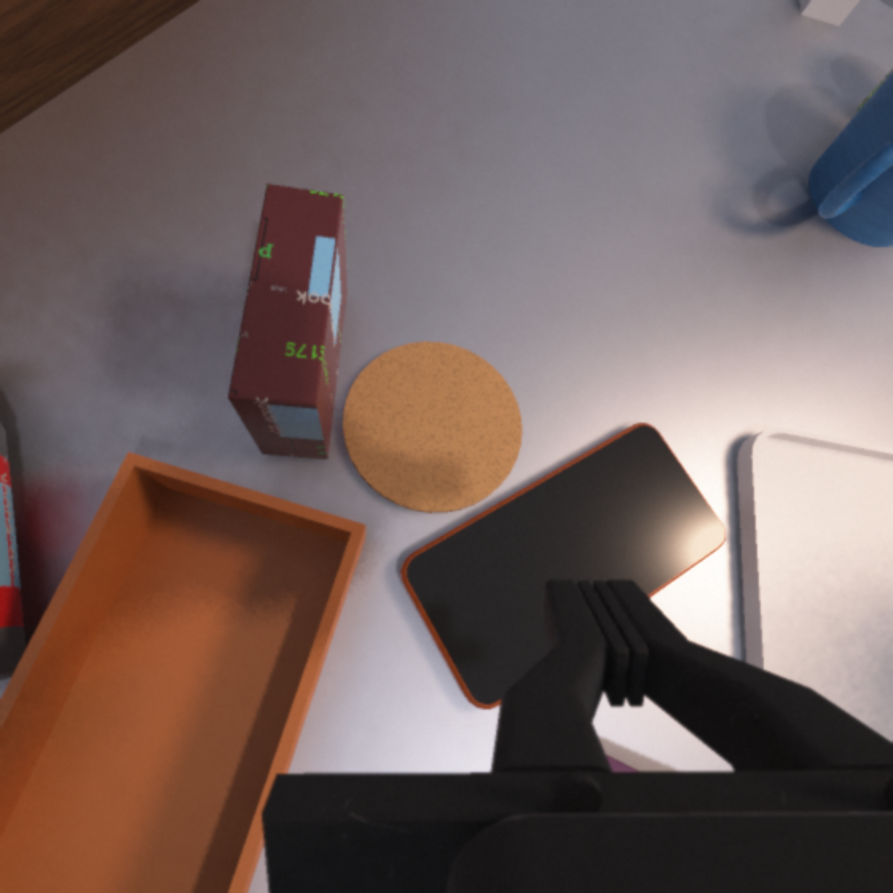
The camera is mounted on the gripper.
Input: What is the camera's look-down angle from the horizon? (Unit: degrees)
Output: 70°
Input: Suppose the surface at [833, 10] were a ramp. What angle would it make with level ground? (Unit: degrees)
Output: 90°
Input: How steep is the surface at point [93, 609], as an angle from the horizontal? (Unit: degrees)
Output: 90°
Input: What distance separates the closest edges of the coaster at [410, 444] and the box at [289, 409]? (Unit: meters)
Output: 0.005 meters
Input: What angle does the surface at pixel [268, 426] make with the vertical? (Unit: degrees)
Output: 0°
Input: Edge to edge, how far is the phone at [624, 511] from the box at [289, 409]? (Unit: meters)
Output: 0.056 meters
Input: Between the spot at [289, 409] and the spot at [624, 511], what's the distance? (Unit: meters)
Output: 0.157 meters
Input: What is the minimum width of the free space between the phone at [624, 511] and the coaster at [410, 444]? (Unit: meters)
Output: 0.005 meters
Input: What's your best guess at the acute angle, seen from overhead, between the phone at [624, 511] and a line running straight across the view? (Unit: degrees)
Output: 31°
